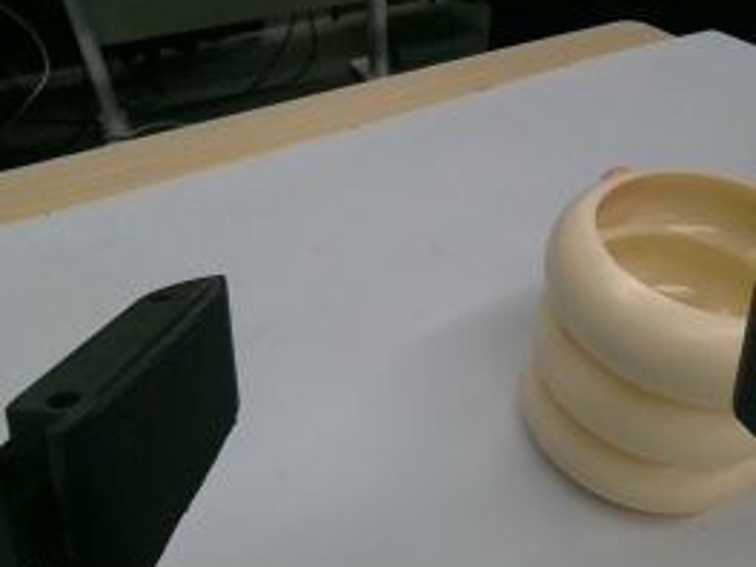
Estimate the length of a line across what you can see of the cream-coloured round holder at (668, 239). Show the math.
Actual size ≈ 12.7 cm
Edges: (582, 482), (752, 186)
Apparent size = √((752 - 582)² + (482 - 186)²) = 341 px
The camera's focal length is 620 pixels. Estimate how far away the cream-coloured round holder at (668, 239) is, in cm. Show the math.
Distance = focal length · actual size / apparent size = 620 · 12.7 / 341 = 23.1 cm
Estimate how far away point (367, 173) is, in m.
0.400
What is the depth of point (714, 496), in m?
0.225
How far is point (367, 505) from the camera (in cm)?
23.7
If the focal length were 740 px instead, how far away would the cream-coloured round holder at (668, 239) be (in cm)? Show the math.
Distance = focal length · actual size / apparent size = 740 · 12.7 / 341 = 27.6 cm
